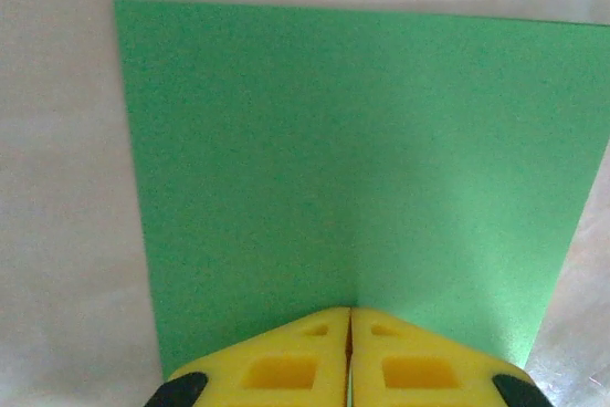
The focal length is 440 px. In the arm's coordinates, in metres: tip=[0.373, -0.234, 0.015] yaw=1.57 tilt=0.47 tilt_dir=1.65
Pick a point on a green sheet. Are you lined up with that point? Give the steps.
Green sheet: at (399, 163)
Where the gripper would land: (349, 327)
Offset right in the image ≈ 0.009 m
Offset up in the image ≈ 0.037 m
Image right, in the arm's axes = (cos(yaw), sin(yaw)) = (cos(1.57), sin(1.57)) = (0.001, 1.000)
Image up, in the arm's axes = (-sin(yaw), cos(yaw)) = (-1.000, 0.001)
Move = offset right × image right + offset up × image up = 0.009 × (0.001, 1.000) + 0.037 × (-1.000, 0.001) = (-0.037, 0.009) m
Target = tip + move = (0.373, -0.234) + (-0.037, 0.009) = (0.336, -0.225) m
Distance to move = √((-0.037)² + 0.009²) = 0.038 m
Lined up (within 0.02 m)? 0.038 ≥ 0.02, so no
